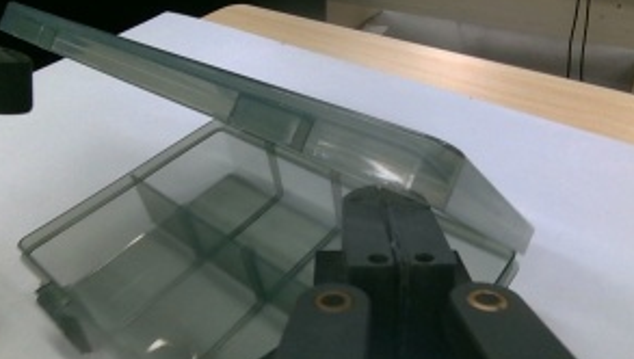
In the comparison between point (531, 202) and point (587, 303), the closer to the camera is point (587, 303).
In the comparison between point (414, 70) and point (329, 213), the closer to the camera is point (329, 213).
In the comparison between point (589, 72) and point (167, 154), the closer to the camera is point (167, 154).
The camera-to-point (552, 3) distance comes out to 1314 millimeters.
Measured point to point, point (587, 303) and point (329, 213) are 142 millimeters apart.
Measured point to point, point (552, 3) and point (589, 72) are 268 millimeters apart.
